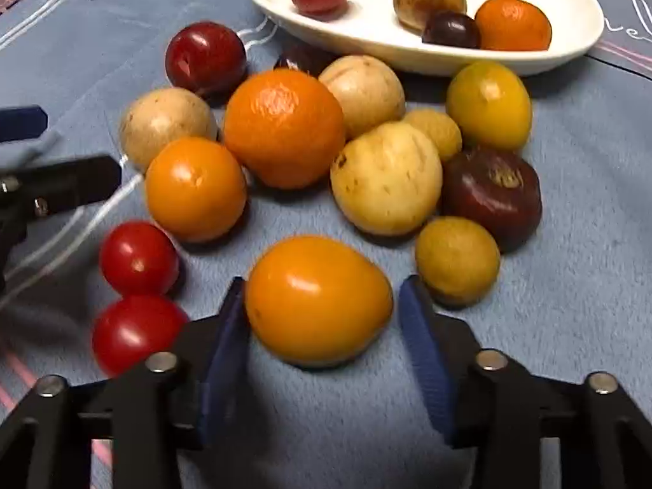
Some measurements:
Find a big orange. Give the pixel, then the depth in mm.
<285, 129>, 130 millimetres
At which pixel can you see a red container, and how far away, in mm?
no red container visible
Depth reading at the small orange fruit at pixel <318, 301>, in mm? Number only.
95
